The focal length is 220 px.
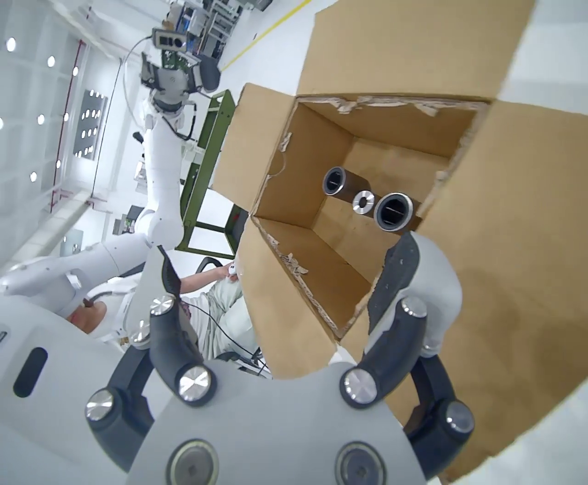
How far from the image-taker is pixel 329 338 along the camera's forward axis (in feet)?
0.72

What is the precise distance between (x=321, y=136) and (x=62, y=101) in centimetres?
821.5

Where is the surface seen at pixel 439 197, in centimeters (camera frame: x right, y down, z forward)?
(11.3, -2.7, 15.5)

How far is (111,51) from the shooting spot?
5.28m

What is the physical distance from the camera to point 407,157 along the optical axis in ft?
1.12

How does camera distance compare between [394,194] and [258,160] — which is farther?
[258,160]

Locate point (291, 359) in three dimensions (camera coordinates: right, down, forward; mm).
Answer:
(6, 152, 261)

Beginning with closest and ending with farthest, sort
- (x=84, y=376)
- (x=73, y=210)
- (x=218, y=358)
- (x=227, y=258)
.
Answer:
(x=84, y=376)
(x=218, y=358)
(x=227, y=258)
(x=73, y=210)

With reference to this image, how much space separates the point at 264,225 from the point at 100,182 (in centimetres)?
748.9

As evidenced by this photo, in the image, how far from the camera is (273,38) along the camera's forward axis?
263.6cm

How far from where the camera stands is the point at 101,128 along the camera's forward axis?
18.401 ft

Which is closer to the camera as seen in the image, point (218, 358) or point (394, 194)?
point (394, 194)

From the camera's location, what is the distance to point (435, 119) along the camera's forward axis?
192 millimetres

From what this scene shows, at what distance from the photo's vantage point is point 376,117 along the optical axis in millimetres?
266

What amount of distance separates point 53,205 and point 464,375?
8010 millimetres

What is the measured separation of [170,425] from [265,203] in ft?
1.32

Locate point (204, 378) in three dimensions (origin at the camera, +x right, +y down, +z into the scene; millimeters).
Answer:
(-21, 37, 55)

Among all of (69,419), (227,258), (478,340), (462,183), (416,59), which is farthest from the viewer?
(227,258)

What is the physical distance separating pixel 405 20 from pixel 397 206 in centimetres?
19.3

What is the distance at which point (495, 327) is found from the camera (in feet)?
0.39

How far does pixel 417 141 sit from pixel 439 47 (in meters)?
0.13

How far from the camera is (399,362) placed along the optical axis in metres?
0.06

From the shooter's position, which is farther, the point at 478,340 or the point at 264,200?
the point at 264,200
